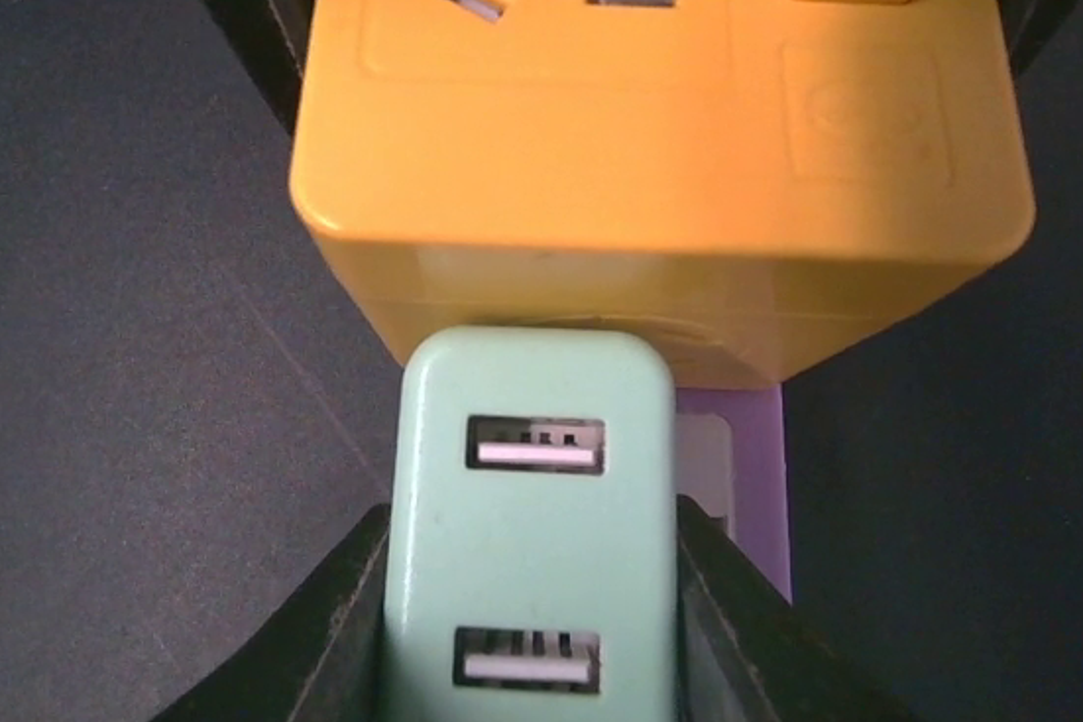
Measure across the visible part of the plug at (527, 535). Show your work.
Physical span ~ 2.5 cm
Edges: (390, 535), (675, 535)
Span in pixels = 675 - 390 = 285 px
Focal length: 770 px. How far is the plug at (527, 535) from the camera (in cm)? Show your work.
Depth = focal length * physical span / span in pixels = 770 * 2.5 / 285 = 6.8 cm
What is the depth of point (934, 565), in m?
0.132
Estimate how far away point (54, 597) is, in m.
0.138
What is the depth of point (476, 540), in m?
0.067
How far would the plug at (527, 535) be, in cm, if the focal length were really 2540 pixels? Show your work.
Depth = focal length * physical span / span in pixels = 2540 * 2.5 / 285 = 22.3 cm
